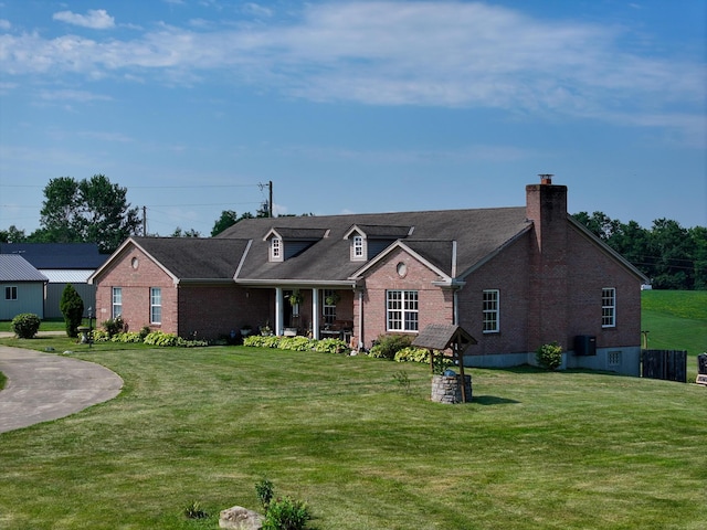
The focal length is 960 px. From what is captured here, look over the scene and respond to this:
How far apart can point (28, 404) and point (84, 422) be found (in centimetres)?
384

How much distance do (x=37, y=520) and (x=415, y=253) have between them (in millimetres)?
22783

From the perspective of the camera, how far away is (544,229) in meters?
37.9

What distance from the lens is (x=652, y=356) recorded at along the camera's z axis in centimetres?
4025

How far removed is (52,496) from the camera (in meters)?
17.0

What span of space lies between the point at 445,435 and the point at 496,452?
78.4 inches

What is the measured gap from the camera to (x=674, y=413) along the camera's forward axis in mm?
26453

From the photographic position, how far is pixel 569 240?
39.4 metres

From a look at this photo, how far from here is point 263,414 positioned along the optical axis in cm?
2539

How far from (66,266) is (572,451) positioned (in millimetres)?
64591

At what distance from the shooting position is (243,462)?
19.8 m

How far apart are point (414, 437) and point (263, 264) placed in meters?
25.3

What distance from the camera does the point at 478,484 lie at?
58.8 ft

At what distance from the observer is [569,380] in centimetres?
3362

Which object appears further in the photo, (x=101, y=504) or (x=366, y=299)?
(x=366, y=299)

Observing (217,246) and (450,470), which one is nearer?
(450,470)

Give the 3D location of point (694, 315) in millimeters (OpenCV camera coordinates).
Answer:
(28119, 4147, 79562)

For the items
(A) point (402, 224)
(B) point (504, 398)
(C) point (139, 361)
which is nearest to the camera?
(B) point (504, 398)

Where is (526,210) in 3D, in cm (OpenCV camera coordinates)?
(697, -220, 3888)

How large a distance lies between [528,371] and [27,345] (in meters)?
24.0

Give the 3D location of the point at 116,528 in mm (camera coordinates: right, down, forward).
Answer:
(-3719, 4135, 15133)

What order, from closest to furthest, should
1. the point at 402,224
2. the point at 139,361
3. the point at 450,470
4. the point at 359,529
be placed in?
1. the point at 359,529
2. the point at 450,470
3. the point at 139,361
4. the point at 402,224

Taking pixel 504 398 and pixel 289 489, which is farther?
pixel 504 398
